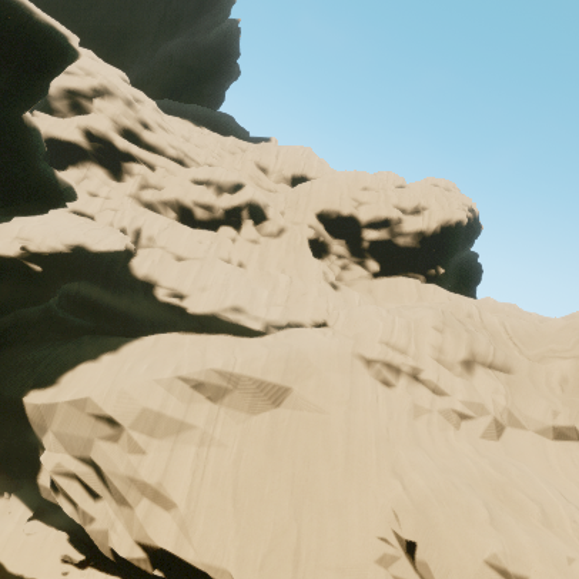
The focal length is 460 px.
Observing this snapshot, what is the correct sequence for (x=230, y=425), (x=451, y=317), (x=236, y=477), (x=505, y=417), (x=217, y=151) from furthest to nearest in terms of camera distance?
(x=217, y=151), (x=451, y=317), (x=505, y=417), (x=230, y=425), (x=236, y=477)

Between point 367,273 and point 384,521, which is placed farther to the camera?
point 367,273

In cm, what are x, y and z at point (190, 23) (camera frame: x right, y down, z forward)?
(-1332, -3517, 6098)

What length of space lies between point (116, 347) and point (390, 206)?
24.4 meters

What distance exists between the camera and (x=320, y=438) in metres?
18.9

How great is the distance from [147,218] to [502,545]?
2516 cm

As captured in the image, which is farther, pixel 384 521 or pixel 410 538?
pixel 384 521

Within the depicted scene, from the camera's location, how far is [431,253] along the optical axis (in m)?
38.2

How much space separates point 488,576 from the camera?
13.4 m

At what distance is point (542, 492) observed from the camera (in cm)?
1678

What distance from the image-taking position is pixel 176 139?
127 ft

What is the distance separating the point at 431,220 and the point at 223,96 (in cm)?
4900

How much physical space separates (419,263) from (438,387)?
18497 mm

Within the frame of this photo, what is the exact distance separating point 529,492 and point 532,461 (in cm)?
309

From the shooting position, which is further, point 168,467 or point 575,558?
point 168,467

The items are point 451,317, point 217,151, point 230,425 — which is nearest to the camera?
point 230,425

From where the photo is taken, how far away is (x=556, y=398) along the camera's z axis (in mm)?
20864

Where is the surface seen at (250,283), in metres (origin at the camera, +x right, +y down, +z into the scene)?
(-2.37, -0.35, 26.65)

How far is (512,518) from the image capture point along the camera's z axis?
15.3 meters

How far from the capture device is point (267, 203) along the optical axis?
33862 millimetres

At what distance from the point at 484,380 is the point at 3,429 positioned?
22.3 meters

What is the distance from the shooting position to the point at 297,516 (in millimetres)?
16551

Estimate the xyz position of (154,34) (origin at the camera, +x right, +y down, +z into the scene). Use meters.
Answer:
(-16.72, -31.21, 56.19)
